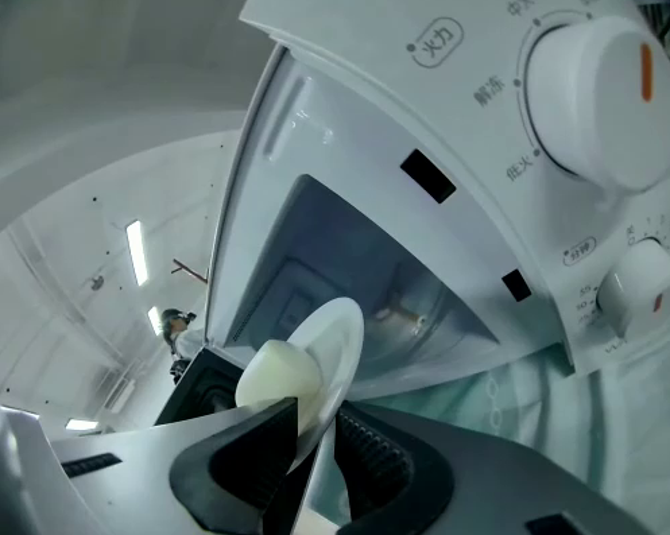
> Say the depth of point (419, 423). Answer in a sentence.
Looking through the camera, point (419, 423) is about 2.5 inches away.
> how far point (181, 158) from point (419, 423)
Answer in a sentence.
The actual distance between point (181, 158) and point (419, 423) is close to 167.6 inches.
> Say which is more distant from the camera: point (298, 272) or point (481, 187). Answer in a sentence.
Measured from the camera, the farther of point (298, 272) and point (481, 187) is point (298, 272).
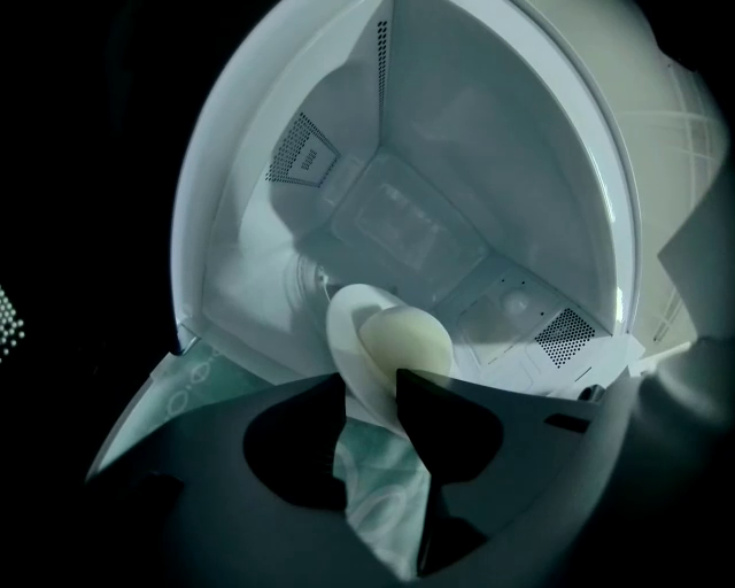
> Say the depth of point (523, 270). Answer in a sentence.
Looking through the camera, point (523, 270) is about 8.7 inches away.
> how far point (523, 270) from point (394, 149)
Answer in a sentence.
The actual distance between point (523, 270) and point (394, 149) is close to 10.8 inches.
> Say which is more distant from the camera: point (496, 293) or point (478, 252). Answer in a sentence.
Measured from the camera, the farther of point (496, 293) and point (478, 252) is point (478, 252).
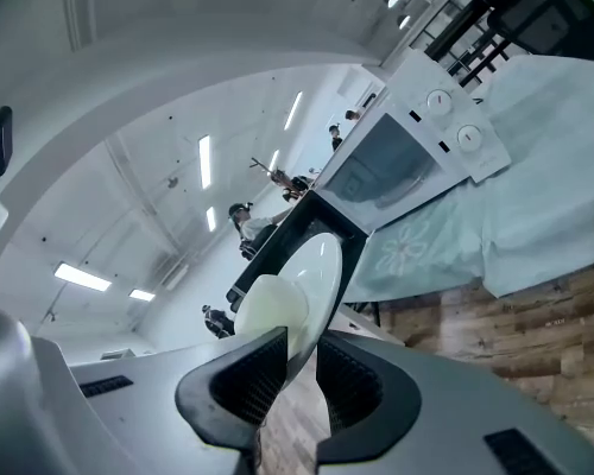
> Say the depth of the microwave at pixel (406, 160). Answer in a sentence.
Looking through the camera, the microwave at pixel (406, 160) is about 13.1 inches away.
> how far point (168, 284) from the microwave at pixel (406, 160)
Answer in a sentence.
The actual distance between point (168, 284) and the microwave at pixel (406, 160) is close to 242.1 inches.
> Say which is more distant from the camera: point (397, 150) or point (308, 77). Answer in a sentence.
Measured from the camera, the farther of point (397, 150) and point (308, 77) is point (308, 77).
